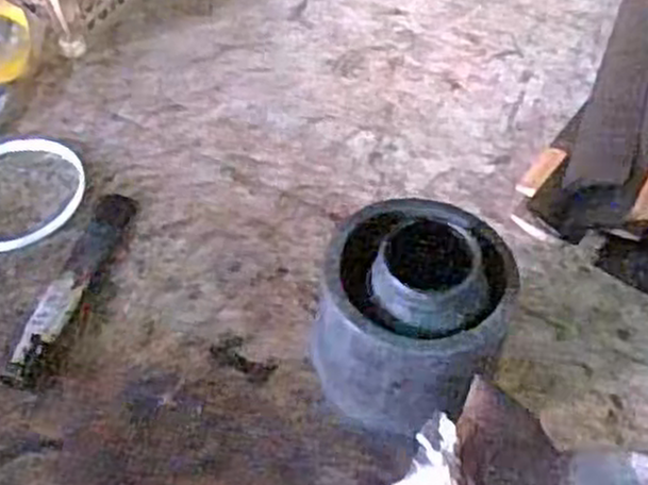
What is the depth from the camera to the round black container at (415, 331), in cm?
46.8
